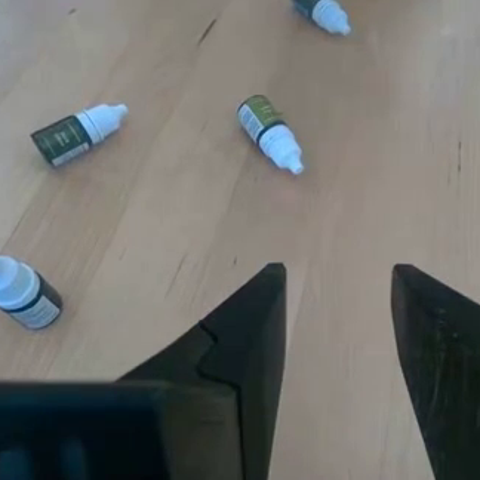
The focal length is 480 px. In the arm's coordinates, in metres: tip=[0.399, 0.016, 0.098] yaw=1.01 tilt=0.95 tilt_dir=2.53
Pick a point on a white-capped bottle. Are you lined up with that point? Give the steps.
White-capped bottle: pixel (260, 117)
Spot straight below the gripper: (302, 405)
Offset right in the image ≈ -0.023 m
Offset up in the image ≈ 0.134 m
Image right, in the arm's axes = (cos(yaw), sin(yaw)) = (cos(1.01), sin(1.01)) = (0.532, 0.847)
Image up, in the arm's axes = (-sin(yaw), cos(yaw)) = (-0.847, 0.532)
Move = offset right × image right + offset up × image up = -0.023 × (0.532, 0.847) + 0.134 × (-0.847, 0.532) = (-0.126, 0.052) m
Target = tip + move = (0.399, 0.016) + (-0.126, 0.052) = (0.273, 0.068) m
Length of the move = √((-0.126)² + 0.052²) = 0.136 m
Lined up (within 0.02 m)? 0.136 ≥ 0.02, so no
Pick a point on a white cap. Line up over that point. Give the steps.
White cap: pixel (102, 117)
Spot straight below the gripper: (302, 405)
Offset right in the image ≈ -0.103 m
Offset up in the image ≈ 0.134 m
Image right, in the arm's axes = (cos(yaw), sin(yaw)) = (cos(1.01), sin(1.01)) = (0.532, 0.847)
Image up, in the arm's axes = (-sin(yaw), cos(yaw)) = (-0.847, 0.532)
Move = offset right × image right + offset up × image up = -0.103 × (0.532, 0.847) + 0.134 × (-0.847, 0.532) = (-0.168, -0.016) m
Target = tip + move = (0.399, 0.016) + (-0.168, -0.016) = (0.231, 0.000) m
Length of the move = √((-0.168)² + (-0.016)²) = 0.169 m
Lined up before moving (within 0.02 m)? 0.169 ≥ 0.02, so no
